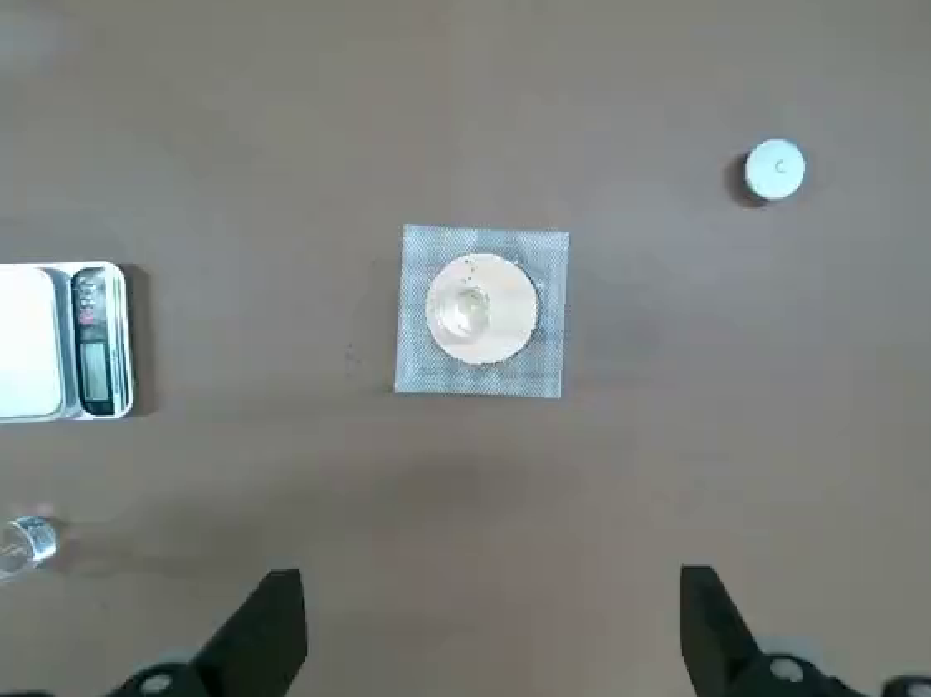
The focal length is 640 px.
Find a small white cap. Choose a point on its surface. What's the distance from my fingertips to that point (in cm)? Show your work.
Where the fingertips would meet: at (497, 571), depth ≈ 15.6 cm
Small white cap: at (775, 165), depth ≈ 56.2 cm
Ahead = object depth − fingertip depth = 56.2 − 15.6 = 40.6 cm
Right of the fingertips ≈ 22.2 cm
Down from the fingertips ≈ -21.4 cm
Straight-line distance = √(ahead² + right² + down²) = √(40.6² + 22.2² + (-21.4)²) = 51.0 cm
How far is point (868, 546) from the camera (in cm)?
60.7
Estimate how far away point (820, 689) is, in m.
0.093
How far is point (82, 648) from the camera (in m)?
0.639
